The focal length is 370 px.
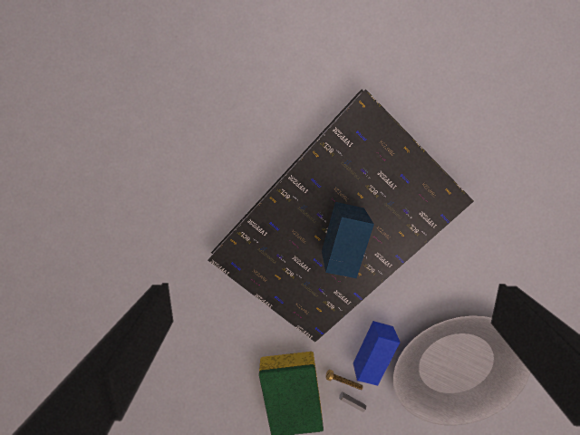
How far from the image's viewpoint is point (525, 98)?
313 mm

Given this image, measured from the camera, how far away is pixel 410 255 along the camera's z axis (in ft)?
1.13

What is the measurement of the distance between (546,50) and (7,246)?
0.51 m

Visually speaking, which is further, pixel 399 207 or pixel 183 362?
pixel 183 362

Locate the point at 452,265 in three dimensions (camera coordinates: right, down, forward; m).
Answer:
(0.163, 0.048, 0.367)

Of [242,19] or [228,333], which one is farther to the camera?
[228,333]

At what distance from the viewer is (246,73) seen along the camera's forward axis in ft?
1.00

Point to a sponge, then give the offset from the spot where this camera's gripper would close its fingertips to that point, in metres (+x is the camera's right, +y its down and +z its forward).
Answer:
(291, 393), offset (-0.011, 0.161, 0.278)

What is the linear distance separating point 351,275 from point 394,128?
127mm

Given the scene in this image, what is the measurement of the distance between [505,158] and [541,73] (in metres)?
0.07

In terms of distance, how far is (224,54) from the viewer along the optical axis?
0.983 feet

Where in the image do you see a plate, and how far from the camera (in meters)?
(459, 372), 0.408 meters

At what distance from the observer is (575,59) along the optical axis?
30.3 cm

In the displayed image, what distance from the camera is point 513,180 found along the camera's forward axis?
338 millimetres

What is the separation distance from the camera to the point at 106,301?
1.239ft

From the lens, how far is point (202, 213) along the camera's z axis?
34.6 centimetres

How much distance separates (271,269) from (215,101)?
15.9 cm

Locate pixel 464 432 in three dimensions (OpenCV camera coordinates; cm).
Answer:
(21.1, 26.1, 44.5)

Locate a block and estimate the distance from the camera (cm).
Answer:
(346, 240), 29.4 cm

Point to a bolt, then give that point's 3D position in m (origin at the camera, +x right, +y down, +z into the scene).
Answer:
(343,380), at (0.059, 0.180, 0.406)

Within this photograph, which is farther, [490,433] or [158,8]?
[490,433]

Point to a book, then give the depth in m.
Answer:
[304, 209], 0.327 m
